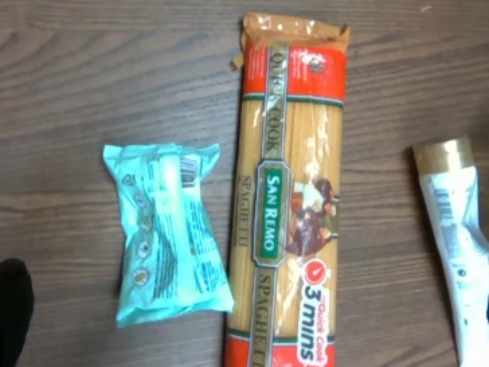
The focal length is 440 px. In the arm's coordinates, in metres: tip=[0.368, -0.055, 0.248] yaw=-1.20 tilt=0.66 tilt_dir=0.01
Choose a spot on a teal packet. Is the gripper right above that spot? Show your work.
Teal packet: pixel (175, 285)
Spot straight below the gripper: (166, 225)
Gap right in the image ≈ 0.007 m
Gap up in the image ≈ -0.042 m
Image right, in the arm's axes = (cos(yaw), sin(yaw)) = (cos(-1.20), sin(-1.20)) = (0.362, -0.932)
Image up, in the arm's axes = (-sin(yaw), cos(yaw)) = (0.932, 0.362)
Move = gap right · image right + gap up · image up = 0.007 · (0.362, -0.932) + (-0.042) · (0.932, 0.362) = (-0.037, -0.022) m
Goal = tip + move = (0.368, -0.055) + (-0.037, -0.022) = (0.331, -0.077) m
Distance to move = √((-0.037)² + (-0.022)²) = 0.043 m
Lined up (within 0.02 m)? 0.043 ≥ 0.02, so no
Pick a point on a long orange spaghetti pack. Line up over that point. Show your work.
Long orange spaghetti pack: pixel (280, 339)
Spot straight below the gripper: (166, 225)
Gap right in the image ≈ 0.082 m
Gap up in the image ≈ -0.080 m
Image right, in the arm's axes = (cos(yaw), sin(yaw)) = (cos(-1.20), sin(-1.20)) = (0.362, -0.932)
Image up, in the arm's axes = (-sin(yaw), cos(yaw)) = (0.932, 0.362)
Move = gap right · image right + gap up · image up = 0.082 · (0.362, -0.932) + (-0.080) · (0.932, 0.362) = (-0.045, -0.105) m
Goal = tip + move = (0.368, -0.055) + (-0.045, -0.105) = (0.323, -0.160) m
Distance to move = √((-0.045)² + (-0.105)²) = 0.114 m
Lined up to begin with (within 0.02 m)? 0.114 ≥ 0.02, so no
